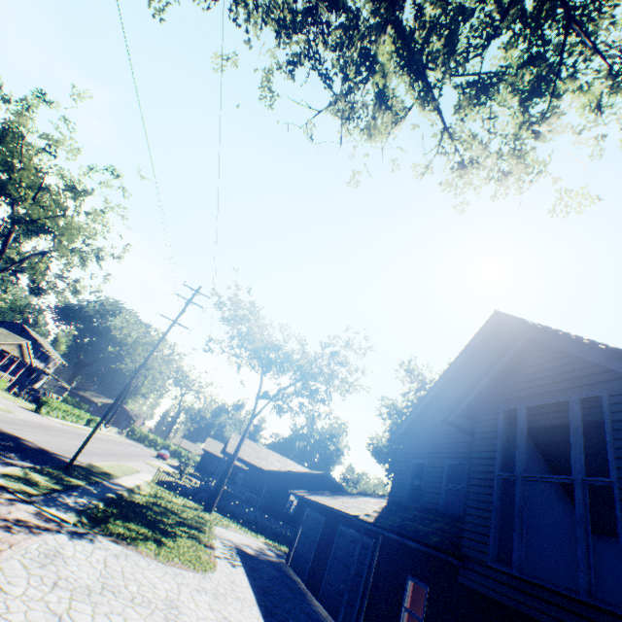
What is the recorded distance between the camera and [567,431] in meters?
14.0

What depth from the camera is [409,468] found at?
12.3 m

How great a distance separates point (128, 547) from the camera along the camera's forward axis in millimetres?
9664

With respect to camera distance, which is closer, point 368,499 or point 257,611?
point 257,611

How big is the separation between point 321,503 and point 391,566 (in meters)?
5.13

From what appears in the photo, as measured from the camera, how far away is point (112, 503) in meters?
13.3

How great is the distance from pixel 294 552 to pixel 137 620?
14.7 metres

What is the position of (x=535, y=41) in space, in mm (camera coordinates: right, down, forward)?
(5553, -6656, 7676)

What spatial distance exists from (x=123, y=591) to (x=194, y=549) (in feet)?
20.7

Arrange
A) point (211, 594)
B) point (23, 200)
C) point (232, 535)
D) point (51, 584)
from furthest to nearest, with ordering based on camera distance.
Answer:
point (23, 200)
point (232, 535)
point (211, 594)
point (51, 584)

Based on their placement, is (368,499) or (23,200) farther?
(23,200)

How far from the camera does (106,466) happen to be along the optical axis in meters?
21.7

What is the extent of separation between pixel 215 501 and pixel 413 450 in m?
17.8

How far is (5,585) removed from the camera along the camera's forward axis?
5.44m

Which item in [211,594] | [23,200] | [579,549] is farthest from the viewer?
[23,200]

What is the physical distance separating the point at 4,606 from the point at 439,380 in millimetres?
12825

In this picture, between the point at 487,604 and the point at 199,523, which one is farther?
the point at 199,523

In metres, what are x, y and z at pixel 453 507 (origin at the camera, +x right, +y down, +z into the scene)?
(5.96, 8.24, 13.02)

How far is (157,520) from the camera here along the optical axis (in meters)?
14.3

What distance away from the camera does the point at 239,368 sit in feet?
94.1

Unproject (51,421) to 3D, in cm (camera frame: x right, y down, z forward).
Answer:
(-2808, 1192, 3359)

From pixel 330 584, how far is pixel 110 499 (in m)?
10.3

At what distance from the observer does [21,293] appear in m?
63.0
